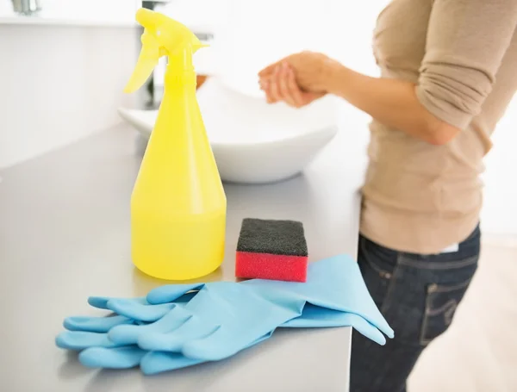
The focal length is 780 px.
Q1. How far away does the spot at pixel (x=336, y=293) sit from the point where this was shot? Round it. Don't use digits.
A1. seventy-eight centimetres

Q2. Compute the depth of the sponge @ (x=271, y=250) in camera coordinates. Round it. Don't use digits.
A2. seventy-nine centimetres

Q3. Is the separation between the yellow spray bottle and the camera under 40 centimetres?
A3. no

Q4. Depth of the blue rubber glove @ (x=199, y=328) from the viewer? Round it. Don't use digits.
A4. seventy centimetres

